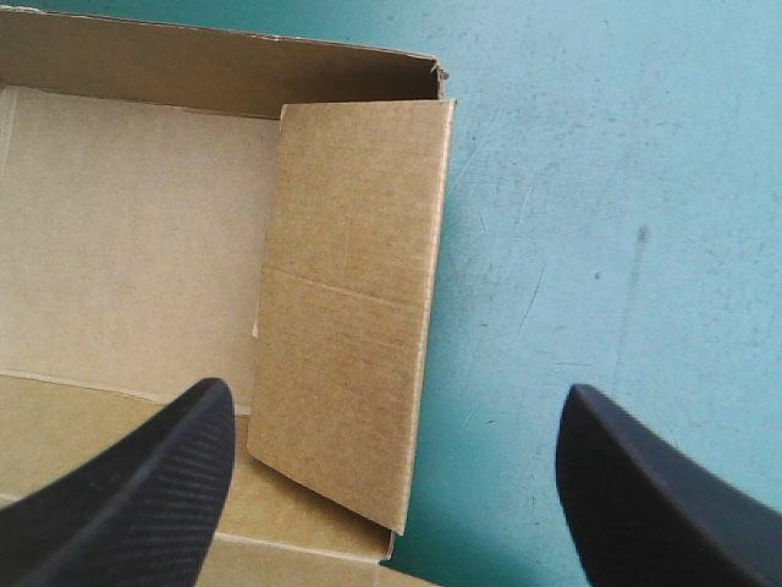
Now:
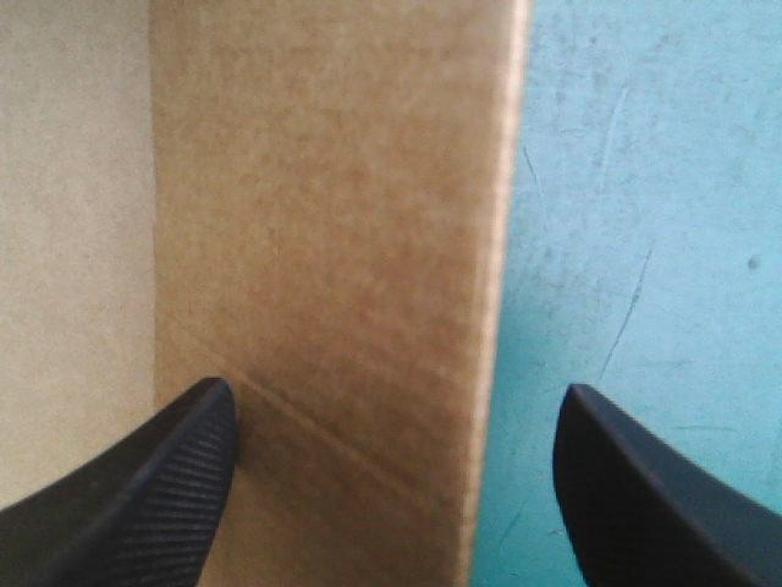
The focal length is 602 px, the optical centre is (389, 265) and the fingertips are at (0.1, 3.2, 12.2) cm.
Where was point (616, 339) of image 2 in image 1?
[526, 313]
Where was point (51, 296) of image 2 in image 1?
[224, 272]
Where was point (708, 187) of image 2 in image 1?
[573, 236]
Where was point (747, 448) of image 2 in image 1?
[598, 376]
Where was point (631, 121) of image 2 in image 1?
[533, 203]
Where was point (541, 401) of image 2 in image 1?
[485, 345]
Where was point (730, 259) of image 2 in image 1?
[585, 274]
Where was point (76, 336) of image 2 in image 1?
[235, 295]
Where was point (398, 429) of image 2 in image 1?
[402, 283]
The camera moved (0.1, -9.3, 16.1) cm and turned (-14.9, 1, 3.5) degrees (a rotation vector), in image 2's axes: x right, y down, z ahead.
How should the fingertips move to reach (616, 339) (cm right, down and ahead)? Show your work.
In image 1: (526, 313)
Lens distortion: small
Corrected for the turn = (526, 313) rotated by (14.9, -1, -3.5) degrees = (515, 147)
Shift in y = 147 - 339 = -192 px
Pixels from centre = 147 - 265 = -118 px
Depth = (focal length · move down - pixels from centre · move ahead) / shift = (602 · (-9.3) - (-118) · 16.1) / (-192) = (-5598.6 - (-1899.8)) / (-192) = -3698.8 / (-192) = 19.3 cm
Right of the camera = (x - centre x) · depth / focal length = (616 - 389) · 19.3 / 602 = 7.3 cm
Down from the camera = (y - centre y) · depth / focal length = (339 - 265) · 19.3 / 602 = 2.4 cm
Offset = (right, down, depth) - fingertips = (7.3, 2.4, 19.3) - (0.1, 3.2, 12.2) = (7.2, -0.8, 7.1) cm
If I closed now, would that point be between the fingertips? no
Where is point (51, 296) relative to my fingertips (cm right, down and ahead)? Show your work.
In image 1: (224, 272)
Lens distortion: small
Corrected for the turn = (224, 272) rotated by (14.9, -1, -3.5) degrees = (203, 123)
Shift in y = 123 - 296 = -173 px
Pixels from centre = 123 - 265 = -142 px
Depth = (focal length · move down - pixels from centre · move ahead) / shift = (602 · (-9.3) - (-142) · 16.1) / (-173) = (-5598.6 - (-2286.2)) / (-173) = -3312.4 / (-173) = 19.1 cm
Right of the camera = (x - centre x) · depth / focal length = (51 - 389) · 19.1 / 602 = -10.7 cm
Down from the camera = (y - centre y) · depth / focal length = (296 - 265) · 19.1 / 602 = 1.0 cm
Offset = (right, down, depth) - fingertips = (-10.7, 1.0, 19.1) - (0.1, 3.2, 12.2) = (-10.8, -2.2, 6.9) cm
If I closed now, would that point be between the fingertips? no
